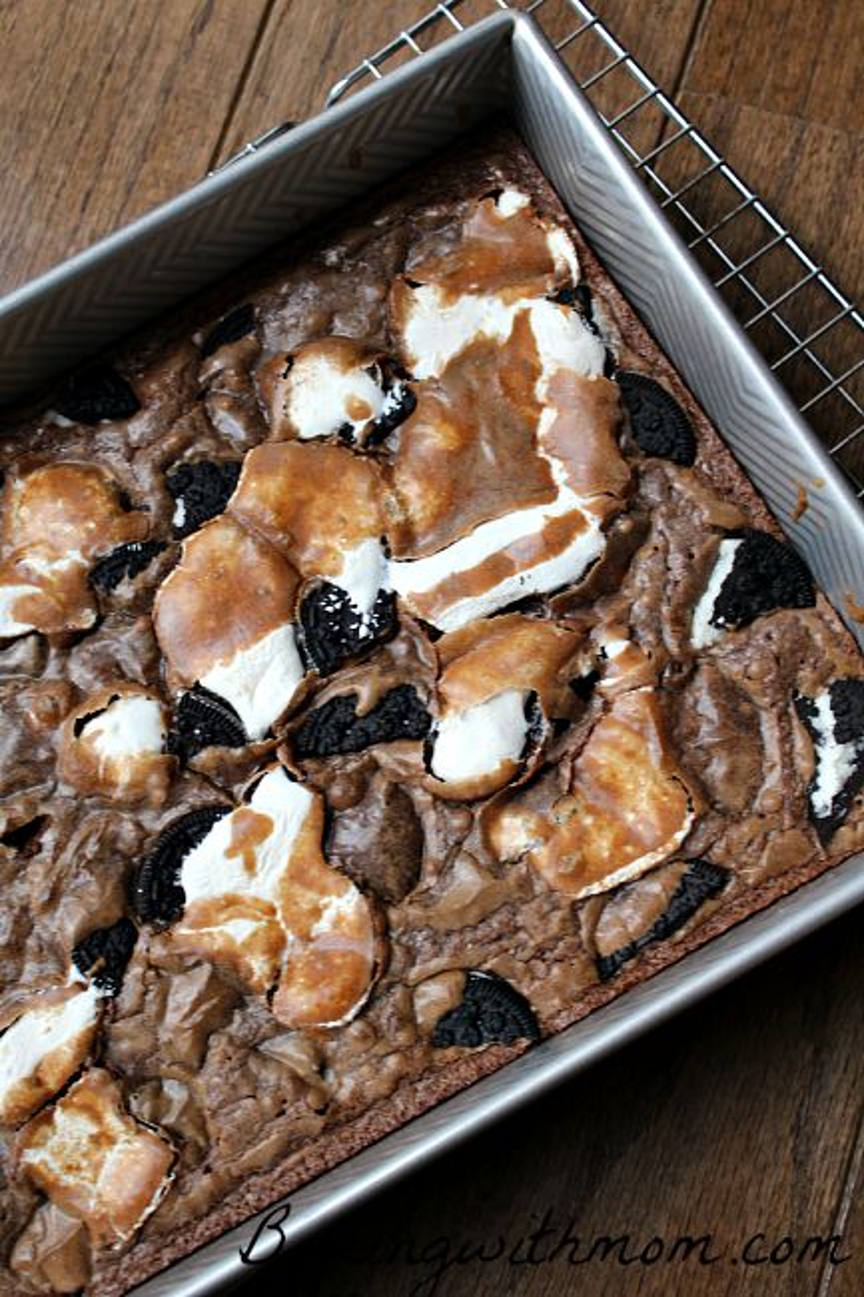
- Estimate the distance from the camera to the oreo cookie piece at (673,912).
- 600 mm
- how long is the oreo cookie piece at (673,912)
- 43 mm
